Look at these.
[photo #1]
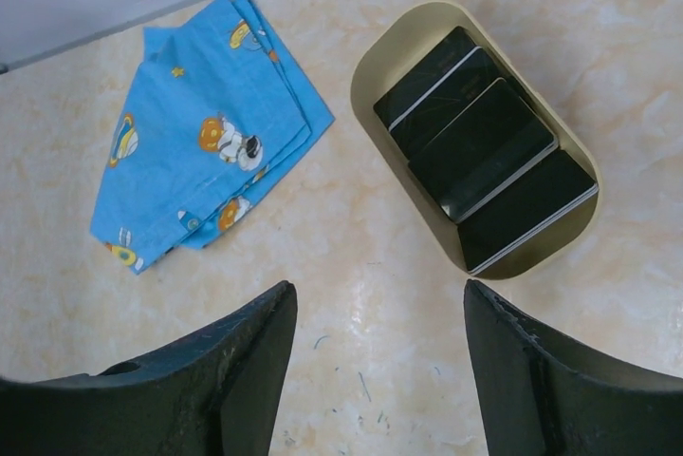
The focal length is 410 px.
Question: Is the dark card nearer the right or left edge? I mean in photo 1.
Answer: Right

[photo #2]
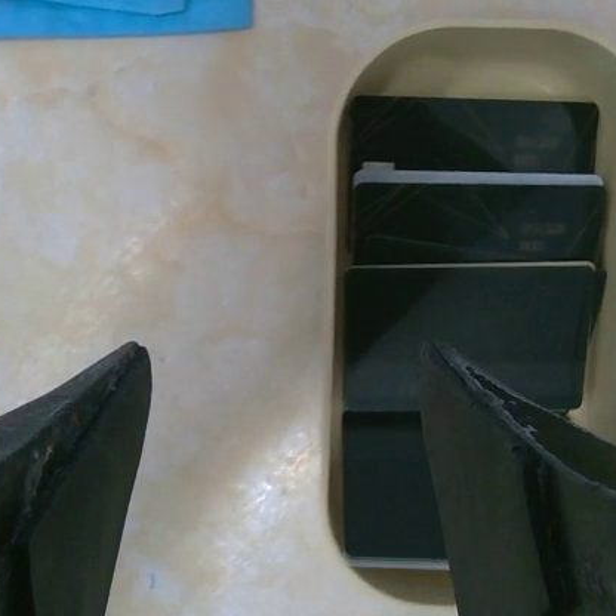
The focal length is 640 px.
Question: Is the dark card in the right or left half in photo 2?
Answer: Right

